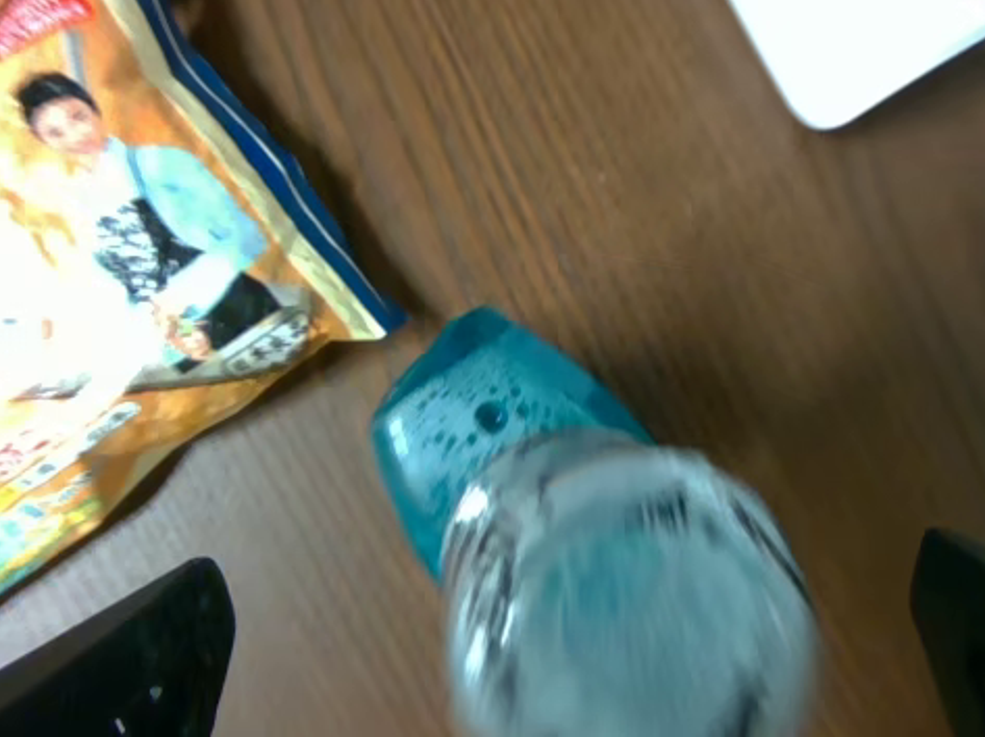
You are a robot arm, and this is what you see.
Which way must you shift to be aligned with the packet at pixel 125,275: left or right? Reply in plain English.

The packet at pixel 125,275 is positioned to the gripper's left.

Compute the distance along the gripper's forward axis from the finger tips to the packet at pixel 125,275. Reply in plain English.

Along where the gripper points, the separation between its tips and the packet at pixel 125,275 is 9.5 cm.

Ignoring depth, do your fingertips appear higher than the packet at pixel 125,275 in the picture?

No.

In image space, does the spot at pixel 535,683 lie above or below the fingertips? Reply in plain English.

In the picture, the spot at pixel 535,683 is below the fingertips.

